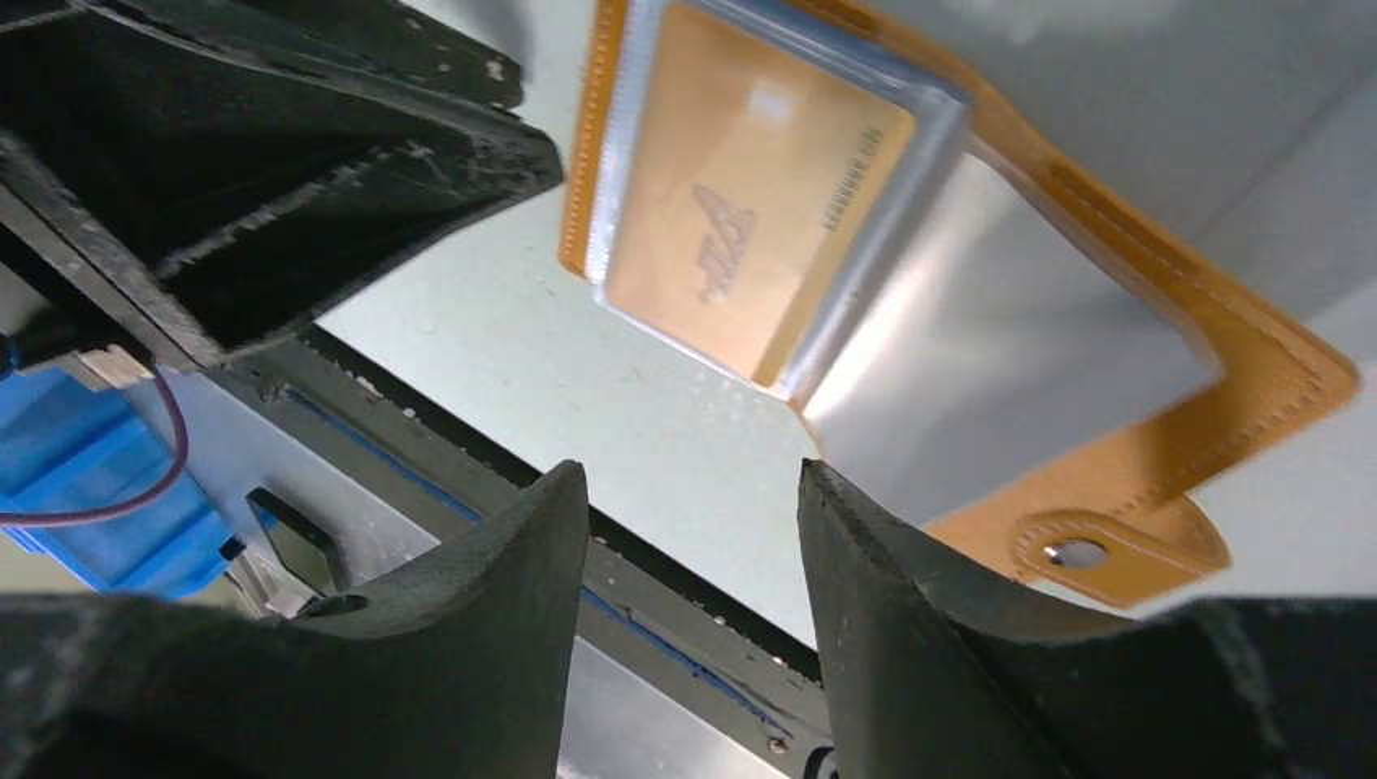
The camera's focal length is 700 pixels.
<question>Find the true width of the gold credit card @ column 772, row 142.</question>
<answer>5.3 cm</answer>
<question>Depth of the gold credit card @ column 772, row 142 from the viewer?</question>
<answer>14.4 cm</answer>
